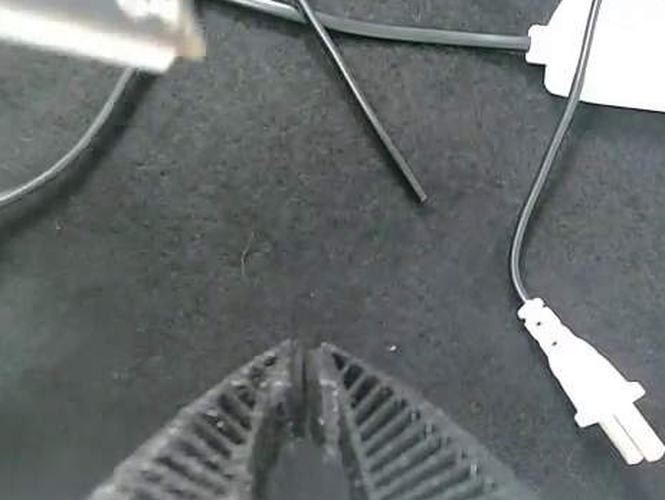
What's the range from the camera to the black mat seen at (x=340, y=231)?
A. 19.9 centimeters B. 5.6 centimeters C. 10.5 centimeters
A
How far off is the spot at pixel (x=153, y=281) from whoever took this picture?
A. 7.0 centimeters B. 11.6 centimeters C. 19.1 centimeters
C
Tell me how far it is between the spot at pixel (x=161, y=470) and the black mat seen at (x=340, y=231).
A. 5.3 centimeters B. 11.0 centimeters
B
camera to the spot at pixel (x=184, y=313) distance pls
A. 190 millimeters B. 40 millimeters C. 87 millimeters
A
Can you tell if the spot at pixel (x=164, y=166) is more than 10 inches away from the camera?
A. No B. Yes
A
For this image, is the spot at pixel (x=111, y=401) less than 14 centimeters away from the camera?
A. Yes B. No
B
